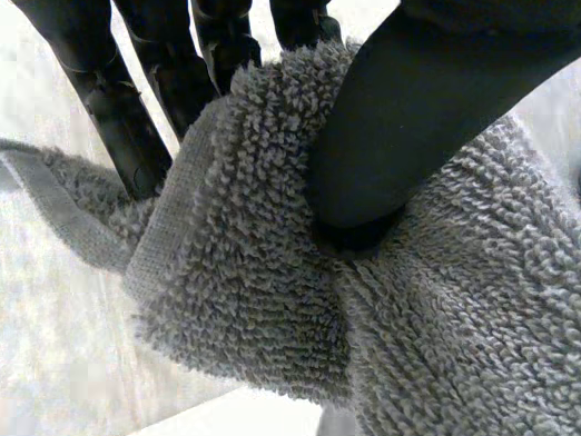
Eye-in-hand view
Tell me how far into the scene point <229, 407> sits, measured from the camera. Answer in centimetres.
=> Looks like 67.2 centimetres.
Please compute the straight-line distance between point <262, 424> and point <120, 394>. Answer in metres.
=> About 0.206 metres.
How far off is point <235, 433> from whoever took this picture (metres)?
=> Estimated at 0.601 metres.
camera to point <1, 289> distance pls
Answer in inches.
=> Looks like 21.8 inches.
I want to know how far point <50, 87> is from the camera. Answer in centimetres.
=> The camera is 58.2 centimetres from point <50, 87>.
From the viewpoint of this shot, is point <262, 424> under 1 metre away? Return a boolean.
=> True
